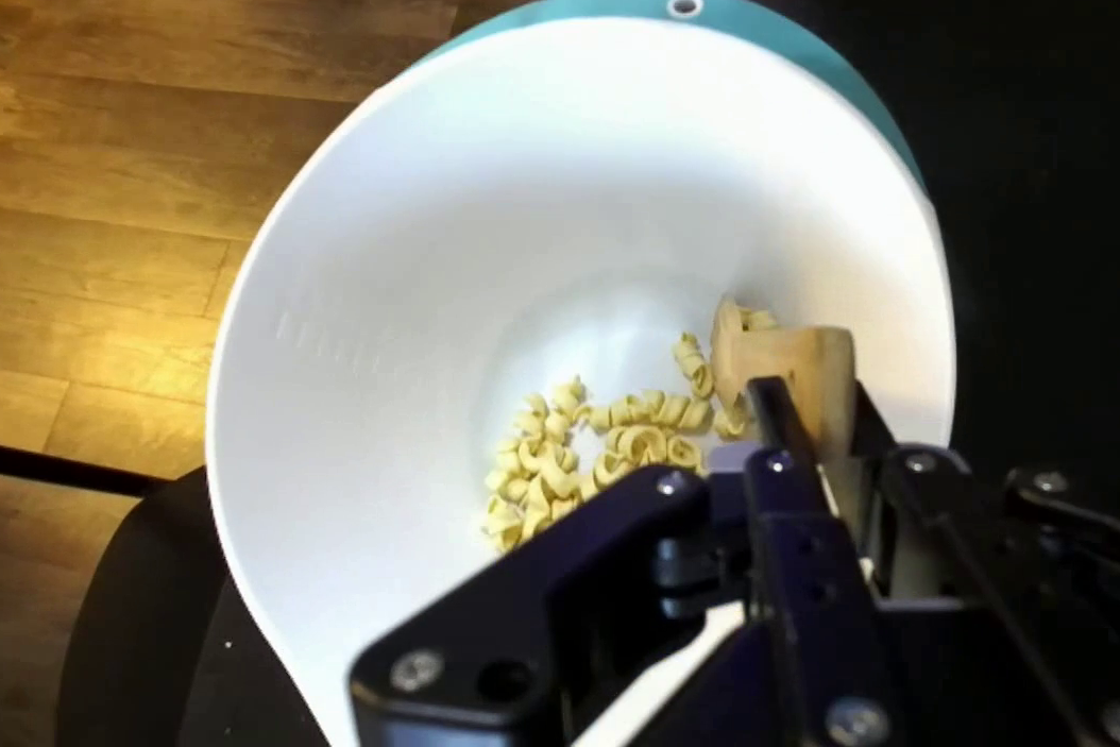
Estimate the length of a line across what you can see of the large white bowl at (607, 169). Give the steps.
True size ≈ 28.4 cm
Edge pixels: (212, 493), (890, 146)
Size in pixels = √((890 − 212)² + (493 − 146)²) = 762 px
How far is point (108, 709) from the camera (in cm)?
71.7
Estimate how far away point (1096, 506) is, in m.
0.12
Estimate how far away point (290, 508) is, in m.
0.32
